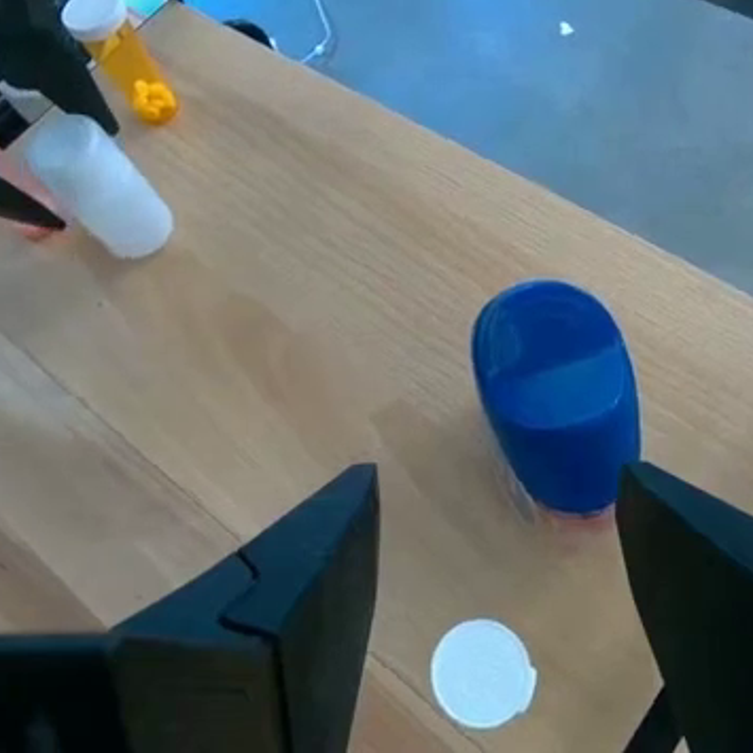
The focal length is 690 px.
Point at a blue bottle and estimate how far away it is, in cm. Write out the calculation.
Pixel: (550, 353)
Opposite edges: (523, 283), (599, 512)
Size in pixels = √((599 - 523)² + (512 - 283)²) = 241 px
Actual size ≈ 6.5 cm
Depth = focal length × actual size / size in pixels = 690 × 6.5 / 241 = 18.6 cm
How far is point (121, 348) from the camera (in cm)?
30.1
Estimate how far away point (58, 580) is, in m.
0.416
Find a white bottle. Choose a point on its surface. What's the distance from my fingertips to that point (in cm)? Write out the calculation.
Where the fingertips would meet: at (509, 490), depth ≈ 10.9 cm
White bottle: at (98, 187), depth ≈ 28.3 cm
Ahead = object depth - fingertip depth = 28.3 - 10.9 = 17.4 cm
Right of the fingertips ≈ -15.4 cm
Down from the fingertips ≈ -9.5 cm
Distance = √(ahead² + right² + down²) = √(17.4² + (-15.4)² + (-9.5)²) = 25.1 cm
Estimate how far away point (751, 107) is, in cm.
149.6
